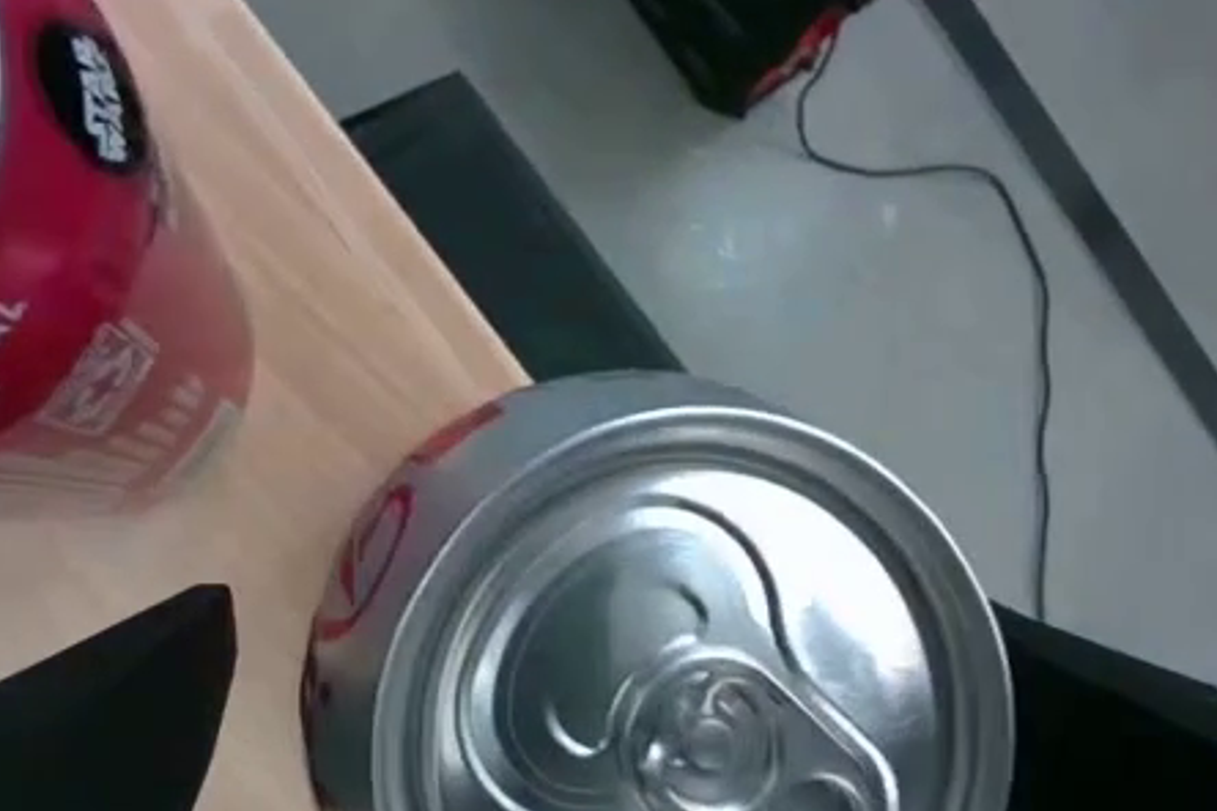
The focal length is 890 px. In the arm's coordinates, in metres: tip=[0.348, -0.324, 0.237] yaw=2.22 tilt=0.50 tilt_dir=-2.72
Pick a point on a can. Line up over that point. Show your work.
Can: at (659, 732)
Where the gripper would land: (584, 632)
Offset right in the image ≈ 0.000 m
Offset up in the image ≈ -0.007 m
Image right, in the arm's axes = (cos(yaw), sin(yaw)) = (cos(2.22), sin(2.22)) = (-0.605, 0.797)
Image up, in the arm's axes = (-sin(yaw), cos(yaw)) = (-0.797, -0.605)
Move = offset right * image right + offset up * image up = 0.000 * (-0.605, 0.797) + (-0.007) * (-0.797, -0.605) = (0.006, 0.004) m
Target = tip + move = (0.348, -0.324) + (0.006, 0.004) = (0.354, -0.320) m
Distance to move = sqrt(0.006^2 + 0.004^2) = 0.007 m
Already lined up (within 0.02 m)? 0.007 < 0.02, so yes
